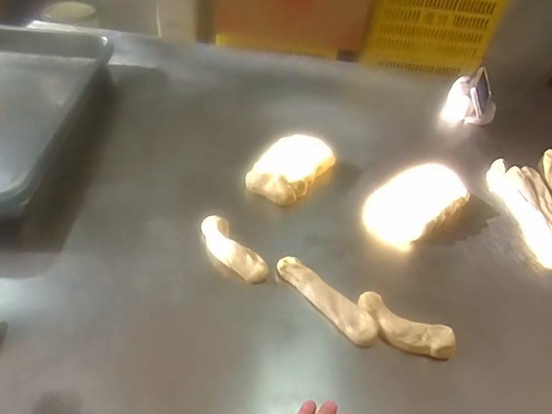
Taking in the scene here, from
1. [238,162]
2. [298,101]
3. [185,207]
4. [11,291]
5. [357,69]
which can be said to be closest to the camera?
[11,291]

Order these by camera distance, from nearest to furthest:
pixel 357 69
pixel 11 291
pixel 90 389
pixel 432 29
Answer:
pixel 90 389, pixel 11 291, pixel 357 69, pixel 432 29

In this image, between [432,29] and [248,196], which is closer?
[248,196]

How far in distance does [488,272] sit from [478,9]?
4.972 feet

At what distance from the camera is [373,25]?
192.4 cm

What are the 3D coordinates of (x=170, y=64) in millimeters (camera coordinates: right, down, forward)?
(-262, -355, 1068)

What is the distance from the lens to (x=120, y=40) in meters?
1.129

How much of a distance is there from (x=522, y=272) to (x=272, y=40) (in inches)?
64.94

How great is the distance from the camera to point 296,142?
32.75 inches

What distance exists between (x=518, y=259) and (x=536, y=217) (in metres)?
0.113

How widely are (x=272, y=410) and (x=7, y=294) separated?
37.4cm

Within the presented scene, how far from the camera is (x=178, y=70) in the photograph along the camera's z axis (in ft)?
3.453

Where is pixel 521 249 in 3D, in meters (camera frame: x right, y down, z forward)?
(0.430, 0.074, 0.761)

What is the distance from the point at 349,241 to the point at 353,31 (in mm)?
1503

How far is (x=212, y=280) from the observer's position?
2.053 ft

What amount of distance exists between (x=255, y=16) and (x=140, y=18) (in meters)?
0.621

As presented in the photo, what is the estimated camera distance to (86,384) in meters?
0.491

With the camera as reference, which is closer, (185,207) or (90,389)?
(90,389)

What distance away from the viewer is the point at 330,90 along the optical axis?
103.6 cm

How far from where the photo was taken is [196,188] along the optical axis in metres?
0.767

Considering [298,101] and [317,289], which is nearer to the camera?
[317,289]

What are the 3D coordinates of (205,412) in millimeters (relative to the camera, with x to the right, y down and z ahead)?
(-82, 235, 495)

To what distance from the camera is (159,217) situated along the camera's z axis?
0.701 metres
